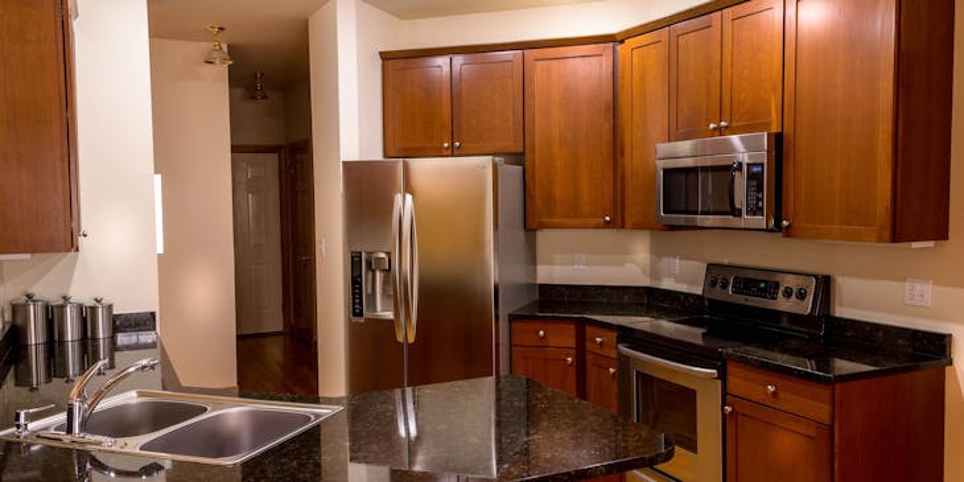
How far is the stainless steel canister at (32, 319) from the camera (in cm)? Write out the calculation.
Edge pixels: (29, 292), (29, 345)
Real size ≈ 21.1 cm
Size in the image = 345 - 292 = 53 px
Focal length ≈ 780 px
Depth = focal length × real size / size in the image = 780 × 21.1 / 53 = 310.5 cm
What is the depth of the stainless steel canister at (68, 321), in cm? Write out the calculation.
Edge pixels: (66, 294), (66, 342)
Real size ≈ 19.3 cm
Size in the image = 342 - 294 = 48 px
Depth = focal length × real size / size in the image = 780 × 19.3 / 48 = 313.6 cm
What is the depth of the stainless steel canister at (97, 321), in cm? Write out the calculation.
Edge pixels: (99, 297), (99, 339)
Real size ≈ 17.7 cm
Size in the image = 339 - 297 = 42 px
Depth = focal length × real size / size in the image = 780 × 17.7 / 42 = 328.7 cm
